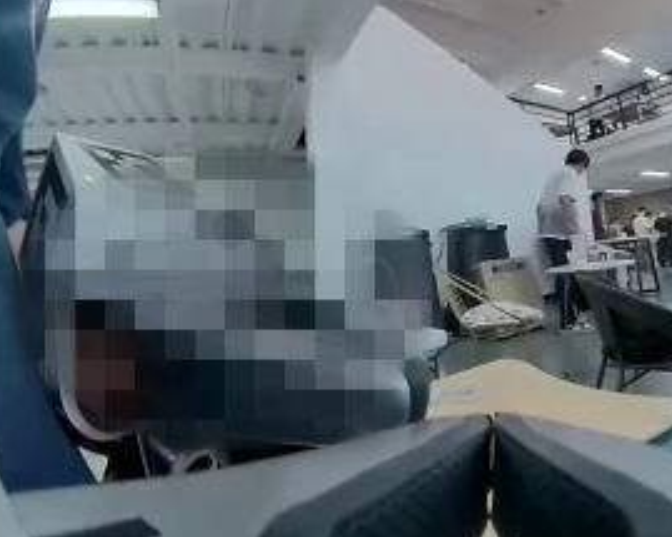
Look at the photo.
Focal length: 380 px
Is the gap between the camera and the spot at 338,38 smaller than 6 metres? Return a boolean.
true

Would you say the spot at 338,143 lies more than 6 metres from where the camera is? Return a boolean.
false

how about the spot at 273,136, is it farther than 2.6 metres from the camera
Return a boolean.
true

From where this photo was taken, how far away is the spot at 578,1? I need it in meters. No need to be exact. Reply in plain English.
4.0 metres, roughly.

